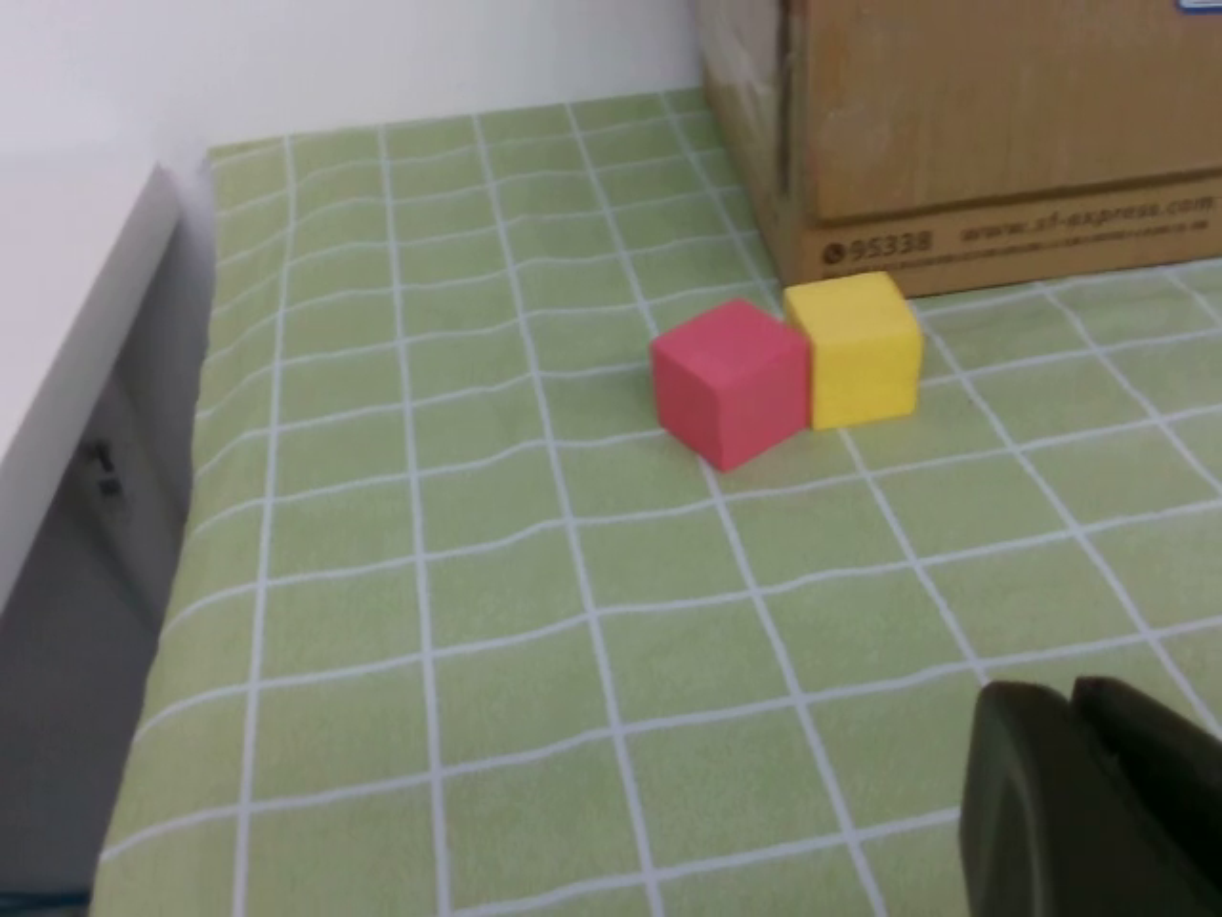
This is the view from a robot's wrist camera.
[request] To be horizontally centred in the wrist-camera photo, does the yellow cube @ (860,323) need to move right or left?
[reply] left
[request] At a 100 mm opening, is the red cube @ (732,371) narrow enough for the gripper fingers?
[reply] yes
[request] Is the yellow cube @ (860,323) over 90 mm wide?
[reply] no
